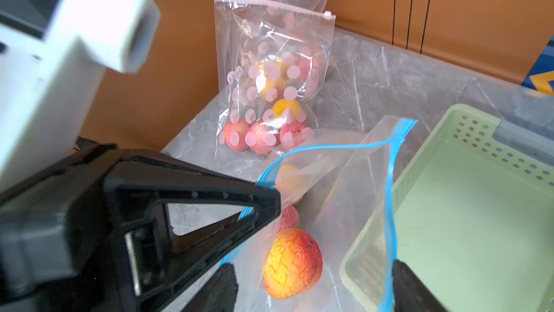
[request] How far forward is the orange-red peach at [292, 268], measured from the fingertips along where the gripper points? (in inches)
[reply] Around 3.7 in forward.
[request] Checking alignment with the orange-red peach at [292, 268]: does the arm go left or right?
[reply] Left, judging by the image.
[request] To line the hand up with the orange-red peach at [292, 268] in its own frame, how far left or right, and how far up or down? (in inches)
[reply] Move the gripper 0.8 in left and 4.8 in down.
